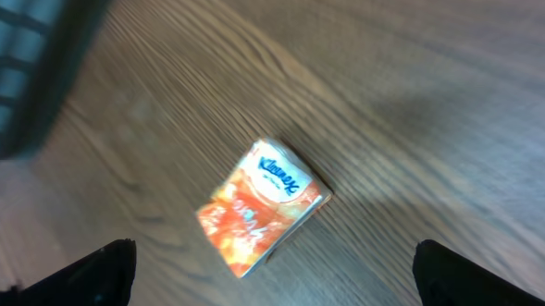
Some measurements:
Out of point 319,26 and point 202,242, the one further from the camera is point 202,242.
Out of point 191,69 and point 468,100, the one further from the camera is point 191,69.
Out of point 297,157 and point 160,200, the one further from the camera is point 160,200.
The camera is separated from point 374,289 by 17 cm.
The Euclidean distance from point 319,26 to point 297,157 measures 9 cm.
